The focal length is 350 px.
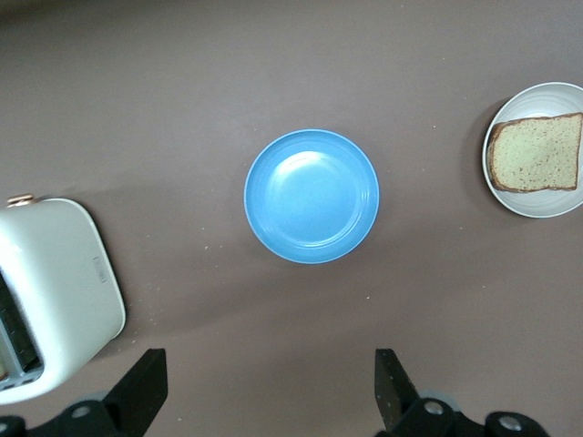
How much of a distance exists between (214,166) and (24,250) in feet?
0.844

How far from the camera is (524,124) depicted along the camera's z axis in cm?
51.5

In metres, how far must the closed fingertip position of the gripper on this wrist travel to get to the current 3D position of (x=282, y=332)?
0.430

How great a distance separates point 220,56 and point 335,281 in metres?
0.380

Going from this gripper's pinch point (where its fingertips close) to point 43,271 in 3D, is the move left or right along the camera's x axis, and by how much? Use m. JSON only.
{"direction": "left", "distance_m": 0.278}

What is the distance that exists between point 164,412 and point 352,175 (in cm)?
50.5

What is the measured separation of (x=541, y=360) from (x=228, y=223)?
0.581m

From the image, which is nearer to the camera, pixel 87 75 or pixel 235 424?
pixel 87 75

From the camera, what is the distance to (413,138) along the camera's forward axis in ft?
1.752

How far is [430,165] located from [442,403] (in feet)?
1.602

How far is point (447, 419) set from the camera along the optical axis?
0.325 ft

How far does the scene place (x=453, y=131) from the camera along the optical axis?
534mm

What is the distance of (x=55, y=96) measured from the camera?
19.92 inches

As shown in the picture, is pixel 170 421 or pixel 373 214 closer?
pixel 373 214

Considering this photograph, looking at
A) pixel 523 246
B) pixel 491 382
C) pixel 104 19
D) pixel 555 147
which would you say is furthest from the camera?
pixel 491 382

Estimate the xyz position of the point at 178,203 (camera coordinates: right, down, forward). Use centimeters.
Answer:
(-17.6, -2.9, 53.8)

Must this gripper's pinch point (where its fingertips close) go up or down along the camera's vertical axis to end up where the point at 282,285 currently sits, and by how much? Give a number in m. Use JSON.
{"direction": "down", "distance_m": 0.039}

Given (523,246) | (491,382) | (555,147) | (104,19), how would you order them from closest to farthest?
(104,19) < (555,147) < (523,246) < (491,382)

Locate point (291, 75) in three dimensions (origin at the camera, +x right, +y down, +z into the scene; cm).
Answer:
(-0.5, -21.5, 51.3)

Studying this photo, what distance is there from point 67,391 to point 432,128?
2.381 feet

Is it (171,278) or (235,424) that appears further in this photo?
(235,424)

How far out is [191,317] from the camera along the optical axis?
0.568 metres

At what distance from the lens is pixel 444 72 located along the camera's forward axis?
1.705ft

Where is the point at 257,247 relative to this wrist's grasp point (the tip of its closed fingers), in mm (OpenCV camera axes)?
(-48, -23, 389)

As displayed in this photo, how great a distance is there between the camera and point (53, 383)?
409 millimetres

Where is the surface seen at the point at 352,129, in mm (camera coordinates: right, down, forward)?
(88, -139, 529)

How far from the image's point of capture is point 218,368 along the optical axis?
0.584 meters
